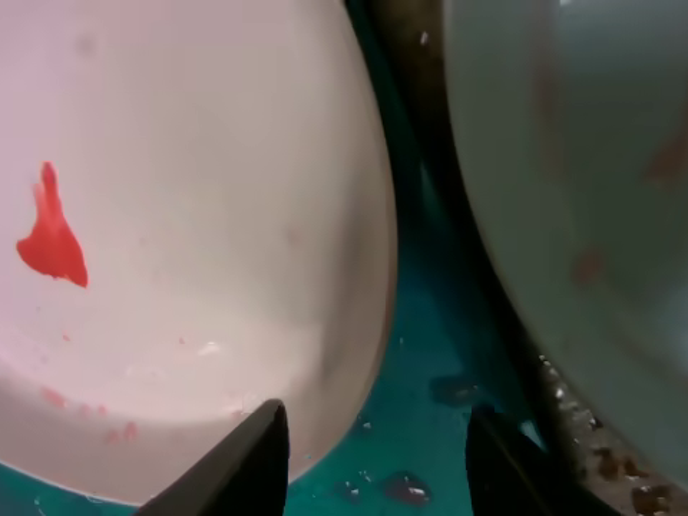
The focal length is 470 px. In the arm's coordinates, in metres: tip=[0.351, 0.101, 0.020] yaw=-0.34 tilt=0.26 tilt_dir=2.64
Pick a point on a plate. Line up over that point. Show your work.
Plate: at (158, 231)
Spot straight below the gripper: (399, 359)
Offset right in the picture ~ -0.058 m
Offset up in the picture ~ 0.032 m
Picture right, in the arm's axes = (cos(yaw), sin(yaw)) = (cos(-0.34), sin(-0.34)) = (0.943, -0.333)
Picture up, in the arm's axes = (-sin(yaw), cos(yaw)) = (0.333, 0.943)
Move = offset right * picture right + offset up * picture up = -0.058 * (0.943, -0.333) + 0.032 * (0.333, 0.943) = (-0.044, 0.049) m
New position = tip + move = (0.351, 0.101) + (-0.044, 0.049) = (0.307, 0.150) m
Distance to move = sqrt((-0.044)**2 + 0.049**2) = 0.066 m
Lined up to begin with (within 0.02 m)? 0.066 >= 0.02, so no
